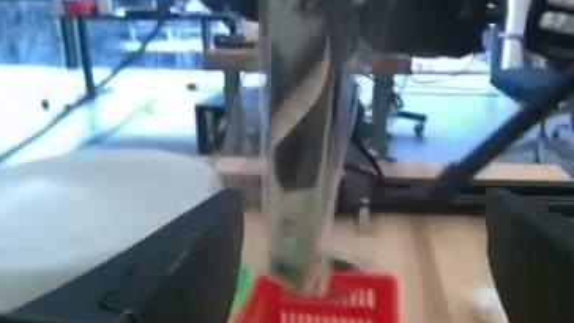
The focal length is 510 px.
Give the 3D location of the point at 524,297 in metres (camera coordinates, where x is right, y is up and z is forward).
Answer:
(0.041, -0.024, 0.088)

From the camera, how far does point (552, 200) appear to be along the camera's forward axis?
0.630 m

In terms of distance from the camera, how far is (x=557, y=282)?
7.8cm

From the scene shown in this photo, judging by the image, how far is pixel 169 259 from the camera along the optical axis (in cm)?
7.4

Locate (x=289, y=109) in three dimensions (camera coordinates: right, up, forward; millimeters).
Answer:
(1, 11, 108)

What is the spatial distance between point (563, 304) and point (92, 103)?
482.6cm

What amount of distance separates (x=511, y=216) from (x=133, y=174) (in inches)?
6.35

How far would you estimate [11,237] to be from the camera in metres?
0.167

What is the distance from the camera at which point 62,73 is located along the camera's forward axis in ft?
16.338

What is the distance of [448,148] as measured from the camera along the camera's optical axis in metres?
3.262

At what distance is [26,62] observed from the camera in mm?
4986

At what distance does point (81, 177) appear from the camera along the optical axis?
211 millimetres

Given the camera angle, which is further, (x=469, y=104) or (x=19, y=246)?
(x=469, y=104)

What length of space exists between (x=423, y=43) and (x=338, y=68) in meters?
0.059

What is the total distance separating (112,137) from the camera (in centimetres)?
369.9

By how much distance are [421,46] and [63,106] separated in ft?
15.781

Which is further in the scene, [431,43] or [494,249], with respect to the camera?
[431,43]

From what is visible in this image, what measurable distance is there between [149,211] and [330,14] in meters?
0.111

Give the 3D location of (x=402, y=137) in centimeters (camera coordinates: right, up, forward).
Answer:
(80.9, 16.7, 350.0)

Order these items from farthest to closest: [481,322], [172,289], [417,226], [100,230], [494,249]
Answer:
[417,226]
[481,322]
[100,230]
[494,249]
[172,289]

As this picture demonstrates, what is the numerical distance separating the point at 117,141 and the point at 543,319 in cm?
378.0

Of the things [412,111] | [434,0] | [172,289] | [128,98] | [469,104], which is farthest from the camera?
[128,98]
